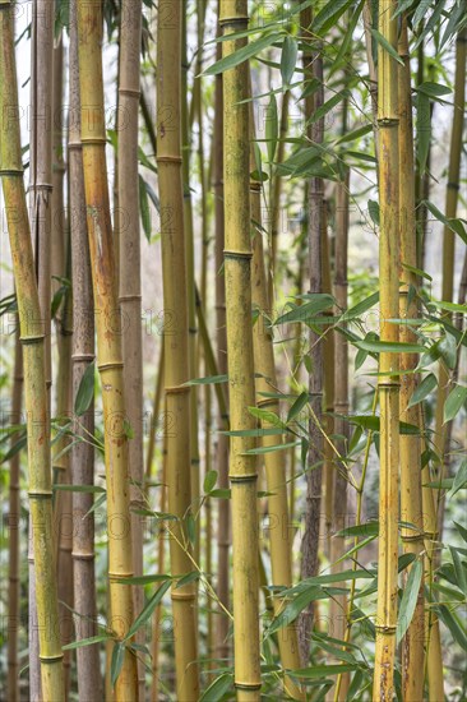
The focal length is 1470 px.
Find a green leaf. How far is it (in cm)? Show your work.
Pixel: (408, 600)
Edge pixels: (398, 643), (419, 560)
Size in pixels = sqrt((419 - 398)**2 + (643 - 560)**2) = 86 px
Real size ~ 14.0 cm
Distance from the camera = focal length * real size / size in pixels = 1470 * 14.0 / 86 = 239.3 cm
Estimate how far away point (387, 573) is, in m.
2.328
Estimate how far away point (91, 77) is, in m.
2.647
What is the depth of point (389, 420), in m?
2.325
